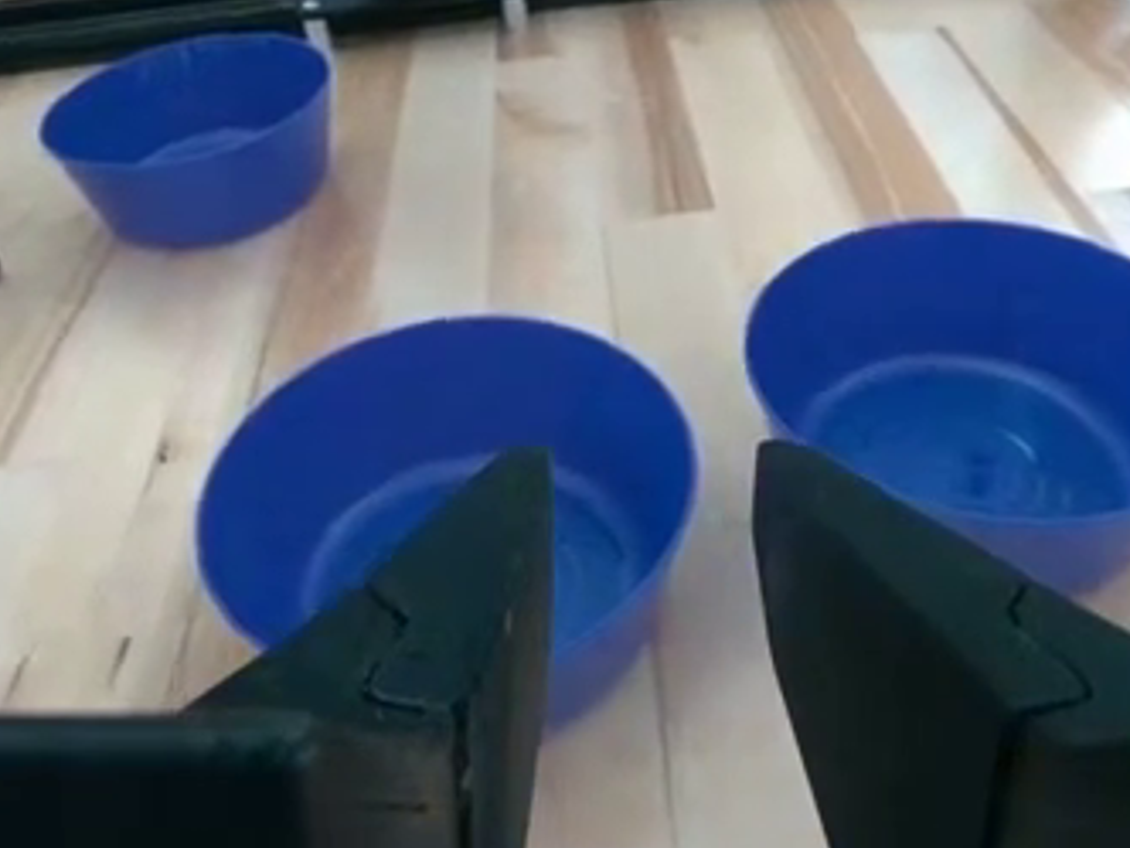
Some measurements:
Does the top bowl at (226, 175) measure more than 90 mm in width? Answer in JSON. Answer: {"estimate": true}
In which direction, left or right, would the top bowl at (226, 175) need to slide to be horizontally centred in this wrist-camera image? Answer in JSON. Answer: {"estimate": "right"}
